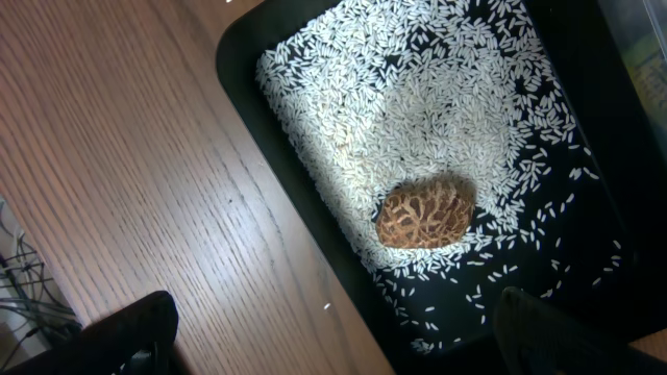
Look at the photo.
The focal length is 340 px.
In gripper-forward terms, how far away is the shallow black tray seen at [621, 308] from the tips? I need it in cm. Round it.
Approx. 9 centimeters.
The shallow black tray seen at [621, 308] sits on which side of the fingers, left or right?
Right, no doubt.
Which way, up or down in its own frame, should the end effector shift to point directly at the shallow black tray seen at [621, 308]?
It's down.
